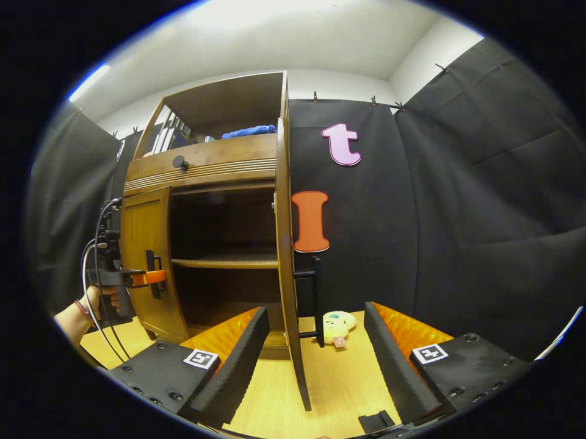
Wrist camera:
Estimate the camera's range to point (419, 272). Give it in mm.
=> Looks like 815 millimetres.
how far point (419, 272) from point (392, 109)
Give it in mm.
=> That's roughly 1256 millimetres.
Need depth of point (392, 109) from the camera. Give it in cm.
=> Close to 106.1 centimetres.
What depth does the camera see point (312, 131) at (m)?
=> Point (312, 131) sits about 0.979 metres away.
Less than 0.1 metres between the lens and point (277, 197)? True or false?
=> False.
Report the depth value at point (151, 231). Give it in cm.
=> It's roughly 43.8 centimetres from the lens.
